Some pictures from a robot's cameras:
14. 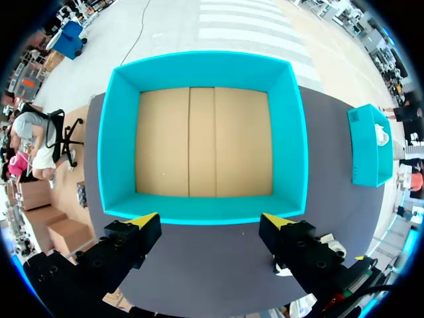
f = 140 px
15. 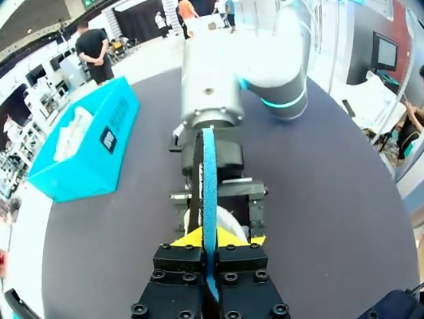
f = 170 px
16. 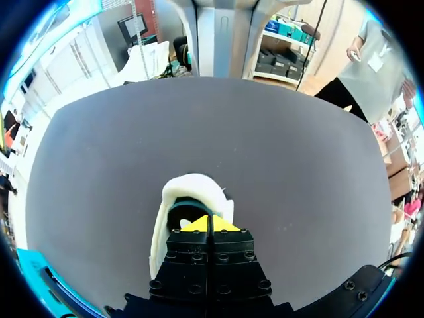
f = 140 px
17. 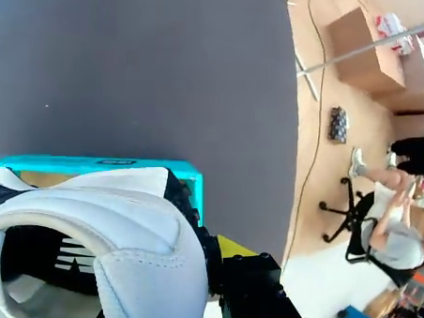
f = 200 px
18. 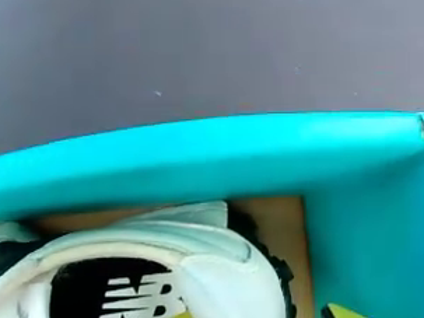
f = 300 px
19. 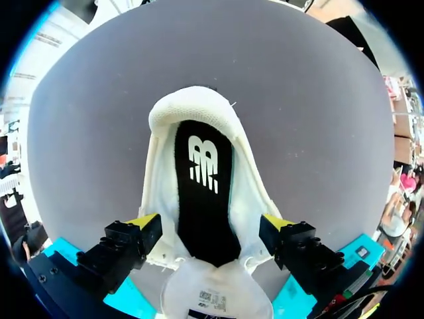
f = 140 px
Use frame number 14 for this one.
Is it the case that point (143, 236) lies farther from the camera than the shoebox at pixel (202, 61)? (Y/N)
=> N.
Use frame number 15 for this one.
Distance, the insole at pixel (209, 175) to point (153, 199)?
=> The straight-line distance between the insole at pixel (209, 175) and point (153, 199) is 10.2 inches.
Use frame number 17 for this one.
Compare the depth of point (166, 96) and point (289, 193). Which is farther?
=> Between point (289, 193) and point (166, 96), the one that lies farther from the camera is point (289, 193).
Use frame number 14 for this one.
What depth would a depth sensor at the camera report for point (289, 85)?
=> The camera sees point (289, 85) at a depth of 8.6 inches.
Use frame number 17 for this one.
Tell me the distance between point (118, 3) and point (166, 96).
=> The distance from point (118, 3) to point (166, 96) is 9.9 inches.
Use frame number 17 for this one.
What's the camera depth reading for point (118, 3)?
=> The camera is separated from point (118, 3) by 11.5 inches.
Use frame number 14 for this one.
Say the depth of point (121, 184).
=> Relative to the camera, point (121, 184) sits at a depth of 10.4 inches.
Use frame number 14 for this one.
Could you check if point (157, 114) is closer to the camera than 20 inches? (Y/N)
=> Y.
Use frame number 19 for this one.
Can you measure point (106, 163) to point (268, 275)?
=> In the real scene, point (106, 163) and point (268, 275) are separated by 15.3 inches, point to point.
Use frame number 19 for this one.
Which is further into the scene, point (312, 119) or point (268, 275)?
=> Out of point (312, 119) and point (268, 275), the one further from the camera is point (268, 275).
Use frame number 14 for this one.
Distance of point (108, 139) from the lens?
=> Along the camera's viewing axis, point (108, 139) is 8.7 inches out.
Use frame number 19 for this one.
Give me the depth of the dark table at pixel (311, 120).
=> The camera sees the dark table at pixel (311, 120) at a depth of 6.7 inches.
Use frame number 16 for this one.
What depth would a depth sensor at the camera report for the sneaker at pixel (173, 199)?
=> Relative to the camera, the sneaker at pixel (173, 199) sits at a depth of 4.6 inches.
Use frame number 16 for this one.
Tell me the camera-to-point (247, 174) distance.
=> From where the picture was taken, point (247, 174) is about 9.0 inches away.
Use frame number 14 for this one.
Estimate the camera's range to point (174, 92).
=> Looking through the camera, point (174, 92) is about 12.9 inches away.
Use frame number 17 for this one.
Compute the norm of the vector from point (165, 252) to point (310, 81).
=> The direct distance between point (165, 252) and point (310, 81) works out to 59.9 inches.
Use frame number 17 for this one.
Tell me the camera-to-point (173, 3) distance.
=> Point (173, 3) is at a depth of 12.6 inches.
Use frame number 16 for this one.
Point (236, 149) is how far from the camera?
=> Looking through the camera, point (236, 149) is about 9.7 inches away.
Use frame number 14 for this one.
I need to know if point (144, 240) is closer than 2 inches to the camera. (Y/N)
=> N.
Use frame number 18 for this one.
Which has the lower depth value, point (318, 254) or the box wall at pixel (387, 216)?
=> Between the box wall at pixel (387, 216) and point (318, 254), the nearer to the camera turns out to be the box wall at pixel (387, 216).
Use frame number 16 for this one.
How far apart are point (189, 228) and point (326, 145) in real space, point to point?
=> Measured in 3D, the distance from point (189, 228) to point (326, 145) is 13.9 inches.
